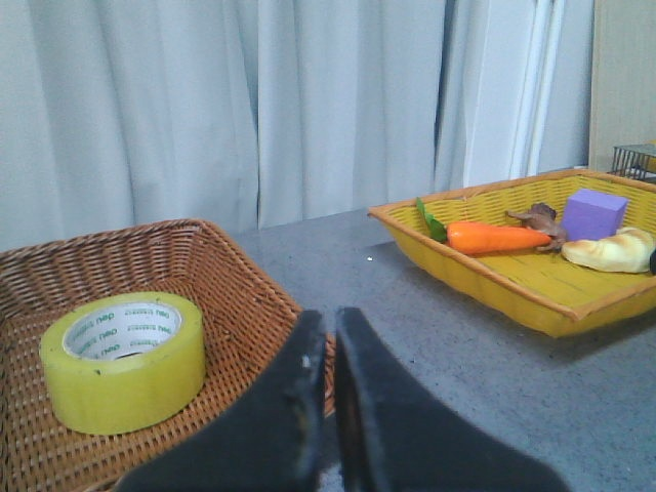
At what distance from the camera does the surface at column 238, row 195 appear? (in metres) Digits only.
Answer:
0.679
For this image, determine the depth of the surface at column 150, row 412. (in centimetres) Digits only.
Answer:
34.8
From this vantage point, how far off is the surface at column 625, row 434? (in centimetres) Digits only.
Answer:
37.1
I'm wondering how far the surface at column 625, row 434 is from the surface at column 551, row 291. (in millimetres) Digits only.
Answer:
201
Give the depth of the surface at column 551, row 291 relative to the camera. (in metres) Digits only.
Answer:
0.553
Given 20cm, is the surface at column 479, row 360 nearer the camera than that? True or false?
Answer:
False.
